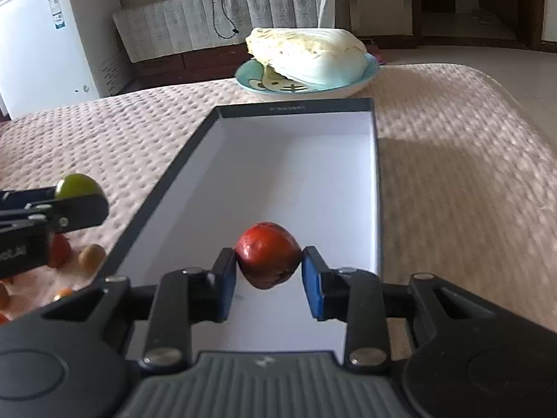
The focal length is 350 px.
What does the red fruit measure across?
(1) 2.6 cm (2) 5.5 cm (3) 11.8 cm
(1)
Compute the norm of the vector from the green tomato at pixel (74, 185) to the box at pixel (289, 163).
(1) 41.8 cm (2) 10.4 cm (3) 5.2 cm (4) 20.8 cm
(4)
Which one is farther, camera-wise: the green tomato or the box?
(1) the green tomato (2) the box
(2)
